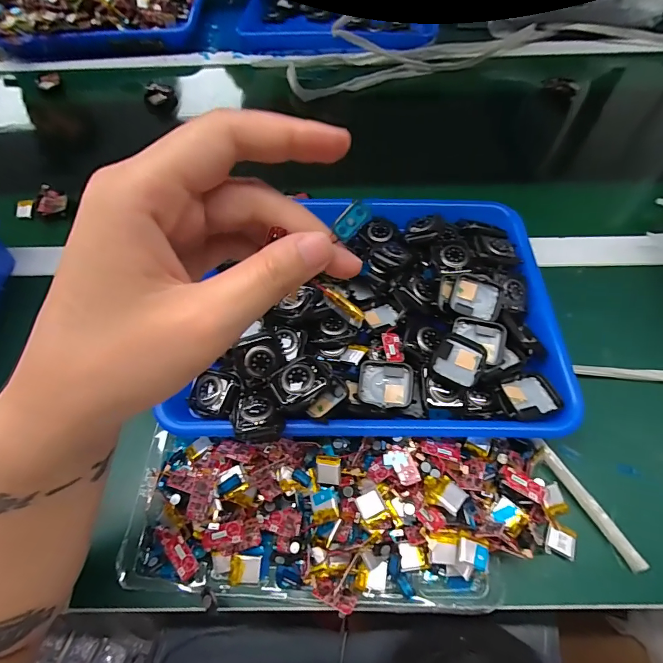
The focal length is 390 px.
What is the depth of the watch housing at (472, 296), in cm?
33.2
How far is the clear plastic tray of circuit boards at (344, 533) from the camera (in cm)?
27.8
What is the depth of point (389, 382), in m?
0.30
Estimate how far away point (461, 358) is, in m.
0.30
